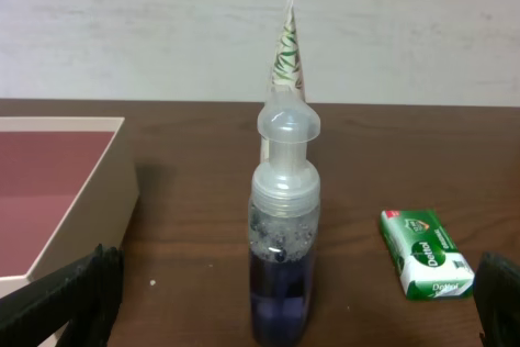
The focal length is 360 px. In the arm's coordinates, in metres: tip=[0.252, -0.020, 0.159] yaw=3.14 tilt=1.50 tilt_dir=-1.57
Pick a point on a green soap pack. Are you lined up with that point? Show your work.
Green soap pack: at (436, 273)
Where the gripper would land, going straight down: below the image
Offset right in the image ≈ 0.112 m
Offset up in the image ≈ 0.133 m
Image right, in the arm's axes = (cos(yaw), sin(yaw)) = (cos(3.14), sin(3.14)) = (-1.000, 0.002)
Image up, in the arm's axes = (-sin(yaw), cos(yaw)) = (-0.002, -1.000)
Move = offset right * image right + offset up * image up = 0.112 * (-1.000, 0.002) + 0.133 * (-0.002, -1.000) = (-0.112, -0.133) m
New position = tip + move = (0.252, -0.020) + (-0.112, -0.133) = (0.140, -0.153) m
Distance to move = sqrt((-0.112)^2 + (-0.133)^2) = 0.174 m
Lined up (within 0.02 m)? 0.174 >= 0.02, so no
